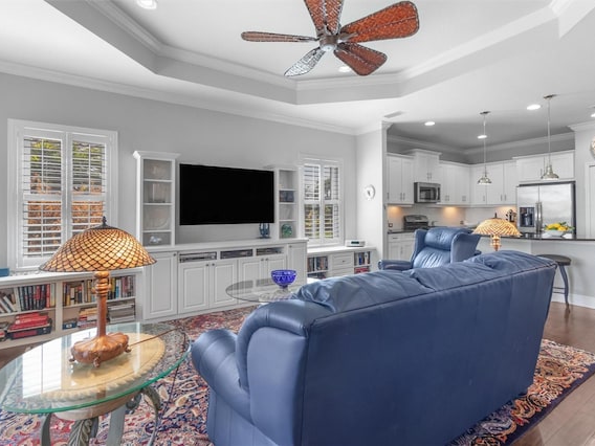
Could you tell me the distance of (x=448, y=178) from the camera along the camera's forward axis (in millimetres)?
7296

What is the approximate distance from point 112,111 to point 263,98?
1.86 m

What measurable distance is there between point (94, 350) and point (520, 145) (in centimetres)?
860

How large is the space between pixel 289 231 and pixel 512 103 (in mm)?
3805

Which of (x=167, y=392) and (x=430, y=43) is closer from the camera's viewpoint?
(x=167, y=392)

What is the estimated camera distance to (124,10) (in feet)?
10.1

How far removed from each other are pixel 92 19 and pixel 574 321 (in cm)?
584

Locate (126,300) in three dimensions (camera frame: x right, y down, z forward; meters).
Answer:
(-1.97, 0.90, 3.90)

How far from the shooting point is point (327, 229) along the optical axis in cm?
592

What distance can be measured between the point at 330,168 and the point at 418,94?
6.67ft

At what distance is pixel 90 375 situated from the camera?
135cm

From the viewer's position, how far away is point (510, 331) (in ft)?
5.99

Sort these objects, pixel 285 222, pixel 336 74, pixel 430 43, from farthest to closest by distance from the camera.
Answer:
pixel 285 222
pixel 336 74
pixel 430 43

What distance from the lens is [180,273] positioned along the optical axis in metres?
4.05

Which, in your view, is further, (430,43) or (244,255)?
(244,255)

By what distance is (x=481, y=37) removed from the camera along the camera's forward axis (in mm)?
3489

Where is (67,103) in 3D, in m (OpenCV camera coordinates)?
(-2.61, -1.36, 3.86)

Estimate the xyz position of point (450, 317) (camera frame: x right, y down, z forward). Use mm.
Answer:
(682, 420, 1444)

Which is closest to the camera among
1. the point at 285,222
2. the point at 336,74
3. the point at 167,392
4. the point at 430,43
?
the point at 167,392

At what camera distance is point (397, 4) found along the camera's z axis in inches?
81.9

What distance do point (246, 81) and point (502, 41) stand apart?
2.97 meters

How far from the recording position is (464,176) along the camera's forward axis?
7.64 metres

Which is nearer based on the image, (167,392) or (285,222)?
(167,392)
